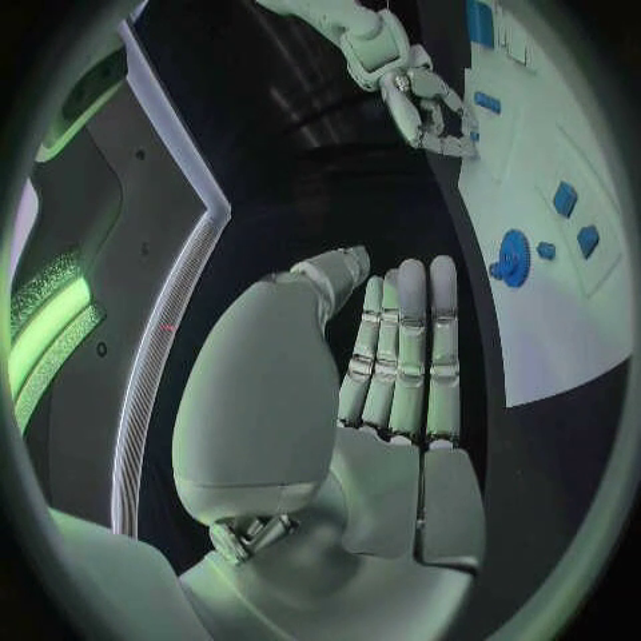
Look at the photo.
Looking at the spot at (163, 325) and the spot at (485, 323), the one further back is the spot at (163, 325).
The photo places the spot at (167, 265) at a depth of 1045 millimetres.
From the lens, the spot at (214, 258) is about 1255 millimetres away.
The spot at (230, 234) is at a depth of 1283 millimetres.
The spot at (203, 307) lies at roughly 1076 millimetres from the camera.
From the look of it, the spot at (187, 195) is 1128 millimetres from the camera.
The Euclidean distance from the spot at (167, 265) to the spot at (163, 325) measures 364 millimetres.
